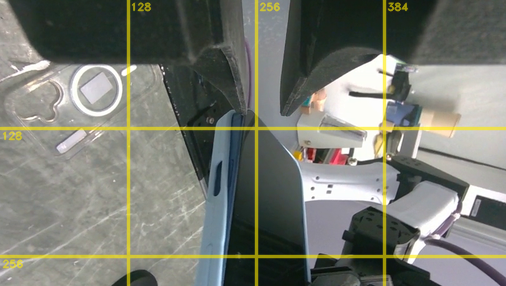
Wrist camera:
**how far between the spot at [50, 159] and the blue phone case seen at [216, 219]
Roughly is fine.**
233 mm

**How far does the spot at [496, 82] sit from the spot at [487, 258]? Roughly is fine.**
2458 mm

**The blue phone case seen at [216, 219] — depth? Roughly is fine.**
108 mm

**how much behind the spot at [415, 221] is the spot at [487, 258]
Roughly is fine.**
270 mm

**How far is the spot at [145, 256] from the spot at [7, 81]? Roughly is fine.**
297 mm

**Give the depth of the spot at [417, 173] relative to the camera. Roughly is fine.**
440 mm

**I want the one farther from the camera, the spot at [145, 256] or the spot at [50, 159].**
the spot at [145, 256]

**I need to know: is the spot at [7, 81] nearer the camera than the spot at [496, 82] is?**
yes

